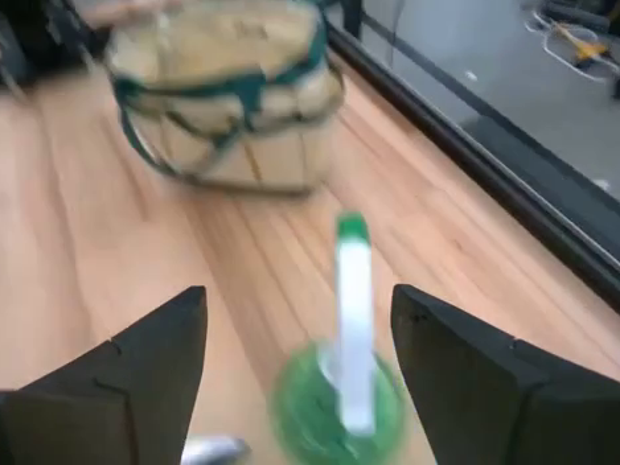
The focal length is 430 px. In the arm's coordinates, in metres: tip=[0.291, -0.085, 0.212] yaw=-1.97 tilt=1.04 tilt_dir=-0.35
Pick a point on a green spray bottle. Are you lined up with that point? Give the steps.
Green spray bottle: at (344, 374)
Where the gripper would land if lowered vertically: (306, 450)
Error right in the image ≈ 0.017 m
Error up in the image ≈ 0.011 m
Image right, in the arm's axes = (cos(yaw), sin(yaw)) = (cos(-1.97), sin(-1.97)) = (-0.389, -0.921)
Image up, in the arm's axes = (-sin(yaw), cos(yaw)) = (0.921, -0.389)
Move = error right * image right + error up * image up = 0.017 * (-0.389, -0.921) + 0.011 * (0.921, -0.389) = (0.004, -0.020) m
Target = tip + move = (0.291, -0.085) + (0.004, -0.020) = (0.295, -0.105) m
Distance to move = sqrt(0.004^2 + (-0.020)^2) = 0.02040 m
Lined up (within 0.02 m)? 0.02040 >= 0.02, so no
